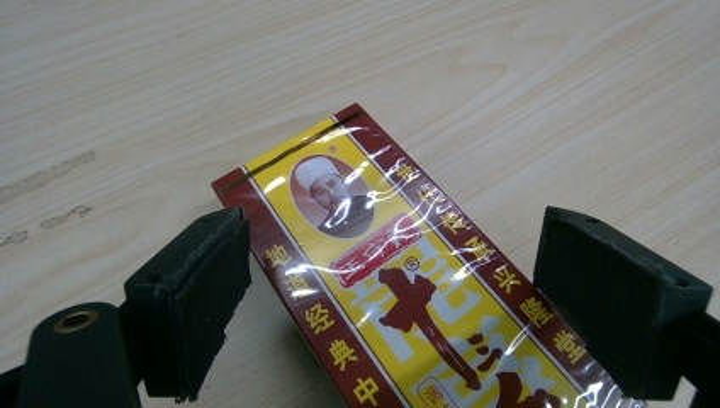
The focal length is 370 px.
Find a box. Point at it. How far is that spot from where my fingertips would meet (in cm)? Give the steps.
Where the fingertips would meet: pixel (391, 228), depth ≈ 11.4 cm
Box: pixel (433, 330), depth ≈ 9.8 cm
Ahead = object depth − fingertip depth = 9.8 − 11.4 = -1.6 cm
Right of the fingertips ≈ 1.0 cm
Down from the fingertips ≈ 2.6 cm
Total distance = √(ahead² + right² + down²) = √((-1.6)² + 1.0² + 2.6²) = 3.2 cm
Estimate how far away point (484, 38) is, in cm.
18.6
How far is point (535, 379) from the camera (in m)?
0.09
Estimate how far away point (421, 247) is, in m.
0.11
